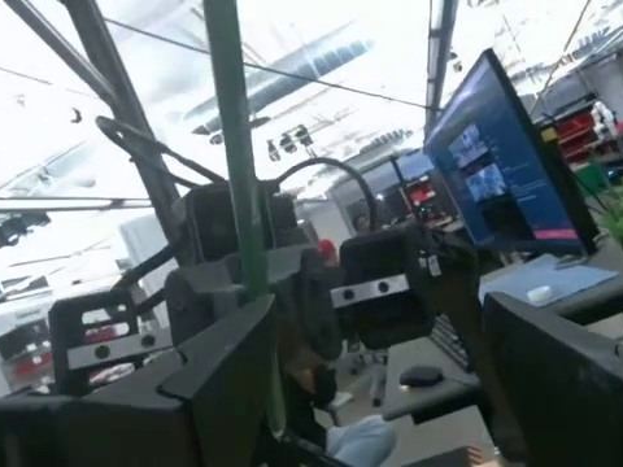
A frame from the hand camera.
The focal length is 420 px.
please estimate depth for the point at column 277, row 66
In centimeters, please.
376.6 centimeters
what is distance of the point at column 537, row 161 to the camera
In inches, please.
30.6 inches
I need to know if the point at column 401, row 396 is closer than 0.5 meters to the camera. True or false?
false
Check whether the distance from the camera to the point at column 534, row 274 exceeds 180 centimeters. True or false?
false
